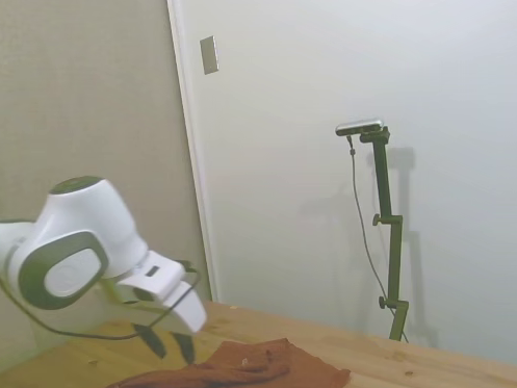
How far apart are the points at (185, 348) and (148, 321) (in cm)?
7.7
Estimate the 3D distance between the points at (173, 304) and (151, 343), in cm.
17.5
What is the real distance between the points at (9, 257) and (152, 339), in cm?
28.2
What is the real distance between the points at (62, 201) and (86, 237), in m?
0.053
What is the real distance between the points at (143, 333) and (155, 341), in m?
0.028
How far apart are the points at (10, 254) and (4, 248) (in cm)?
3.1
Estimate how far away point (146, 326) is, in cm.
68.9
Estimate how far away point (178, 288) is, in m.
0.581
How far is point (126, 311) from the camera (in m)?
0.659
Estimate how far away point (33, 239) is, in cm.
49.3
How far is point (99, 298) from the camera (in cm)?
67.6
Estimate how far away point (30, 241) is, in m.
0.493
